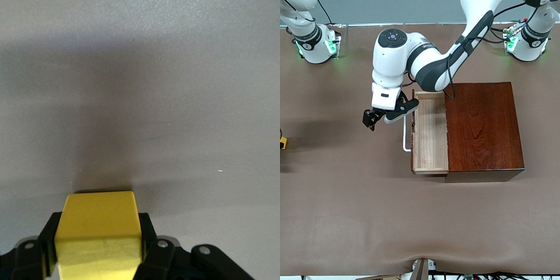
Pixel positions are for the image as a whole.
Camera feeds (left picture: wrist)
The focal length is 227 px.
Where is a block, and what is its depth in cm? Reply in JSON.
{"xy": [98, 233], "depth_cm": 12.6}
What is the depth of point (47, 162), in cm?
16.0
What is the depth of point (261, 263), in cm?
19.3
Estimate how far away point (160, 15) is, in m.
0.120
